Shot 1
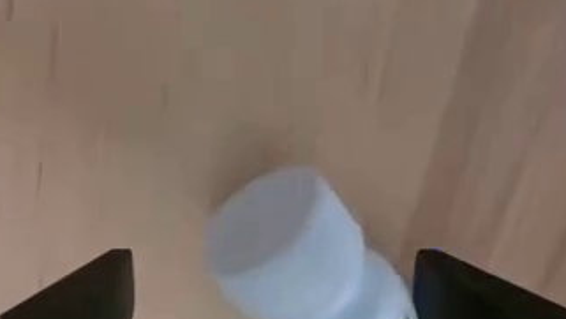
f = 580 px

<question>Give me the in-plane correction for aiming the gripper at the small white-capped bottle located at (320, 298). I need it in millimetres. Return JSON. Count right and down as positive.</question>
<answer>{"right_mm": 11, "down_mm": 15}</answer>
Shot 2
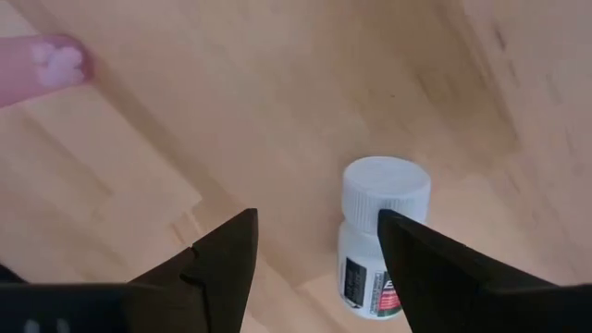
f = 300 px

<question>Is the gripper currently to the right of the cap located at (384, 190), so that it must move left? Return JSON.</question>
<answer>{"answer": false}</answer>
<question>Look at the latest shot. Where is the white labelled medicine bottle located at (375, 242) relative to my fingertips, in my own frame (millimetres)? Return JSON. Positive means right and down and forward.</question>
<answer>{"right_mm": 21, "down_mm": 12, "forward_mm": 3}</answer>
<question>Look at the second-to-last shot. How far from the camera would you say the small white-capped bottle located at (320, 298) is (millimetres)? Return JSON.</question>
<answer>{"answer_mm": 127}</answer>
